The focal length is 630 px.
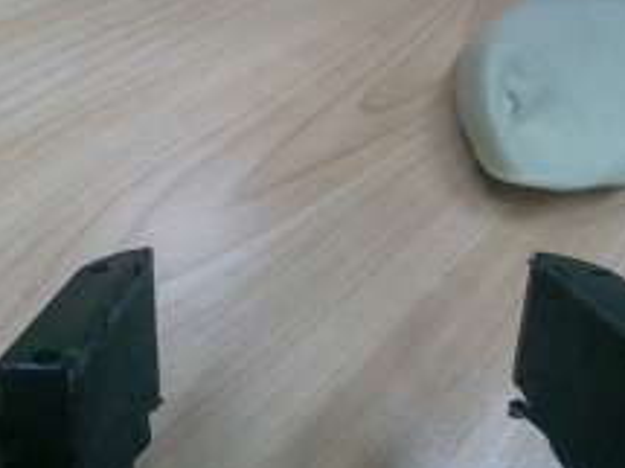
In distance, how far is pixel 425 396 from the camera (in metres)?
0.128

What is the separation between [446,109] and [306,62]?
4.2 cm

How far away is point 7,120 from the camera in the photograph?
5.67 inches

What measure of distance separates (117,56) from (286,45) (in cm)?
4.8

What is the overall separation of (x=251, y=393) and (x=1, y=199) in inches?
2.64

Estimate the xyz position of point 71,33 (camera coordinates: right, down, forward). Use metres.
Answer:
(-0.064, -0.053, 0.167)

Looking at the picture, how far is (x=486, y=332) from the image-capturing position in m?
0.141

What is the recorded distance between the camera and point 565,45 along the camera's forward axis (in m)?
0.203

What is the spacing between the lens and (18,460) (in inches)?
2.56

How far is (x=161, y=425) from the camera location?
0.111 meters

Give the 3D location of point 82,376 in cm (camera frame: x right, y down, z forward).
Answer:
(-2.4, 1.5, 6.5)

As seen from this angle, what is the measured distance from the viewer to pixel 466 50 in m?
0.194

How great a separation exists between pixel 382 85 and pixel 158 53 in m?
0.063

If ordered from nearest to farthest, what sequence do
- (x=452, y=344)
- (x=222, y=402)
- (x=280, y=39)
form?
(x=222, y=402) < (x=452, y=344) < (x=280, y=39)

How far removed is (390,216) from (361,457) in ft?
0.201

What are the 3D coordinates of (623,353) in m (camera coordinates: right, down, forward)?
(0.037, 0.014, 0.075)

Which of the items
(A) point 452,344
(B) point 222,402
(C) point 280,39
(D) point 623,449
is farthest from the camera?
(C) point 280,39

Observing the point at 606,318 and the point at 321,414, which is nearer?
the point at 606,318

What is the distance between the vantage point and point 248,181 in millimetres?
151

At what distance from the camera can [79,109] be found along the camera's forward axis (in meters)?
0.152

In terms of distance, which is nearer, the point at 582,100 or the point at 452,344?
the point at 452,344

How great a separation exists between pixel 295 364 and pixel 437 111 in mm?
93

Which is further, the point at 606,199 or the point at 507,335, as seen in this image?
the point at 606,199
